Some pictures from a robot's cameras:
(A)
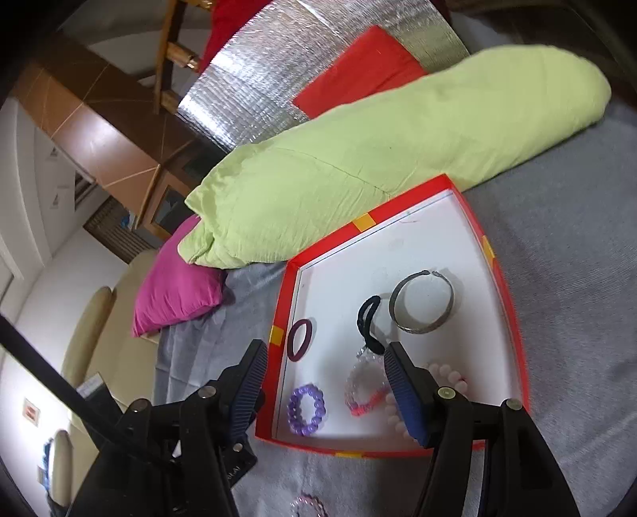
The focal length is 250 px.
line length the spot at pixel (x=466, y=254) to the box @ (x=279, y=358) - 0.250 metres.
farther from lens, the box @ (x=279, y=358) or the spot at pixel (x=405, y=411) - The box @ (x=279, y=358).
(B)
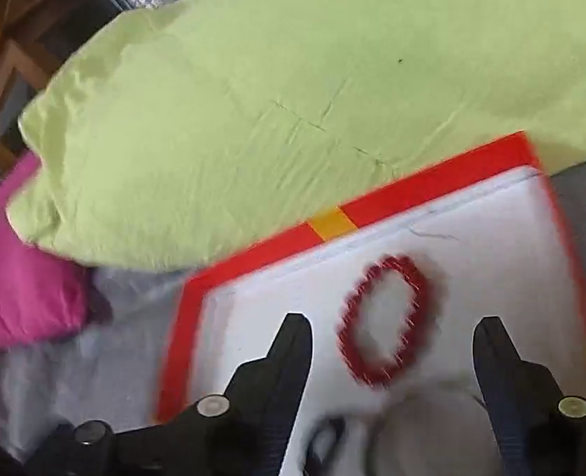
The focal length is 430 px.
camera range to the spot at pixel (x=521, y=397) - 0.075 metres.
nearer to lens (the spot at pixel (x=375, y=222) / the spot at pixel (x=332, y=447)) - The spot at pixel (x=332, y=447).
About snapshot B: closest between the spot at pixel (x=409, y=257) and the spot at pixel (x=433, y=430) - The spot at pixel (x=433, y=430).
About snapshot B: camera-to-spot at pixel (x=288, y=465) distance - 0.204 metres.
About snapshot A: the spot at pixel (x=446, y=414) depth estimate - 0.064 metres.
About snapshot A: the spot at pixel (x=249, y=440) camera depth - 0.268 metres.
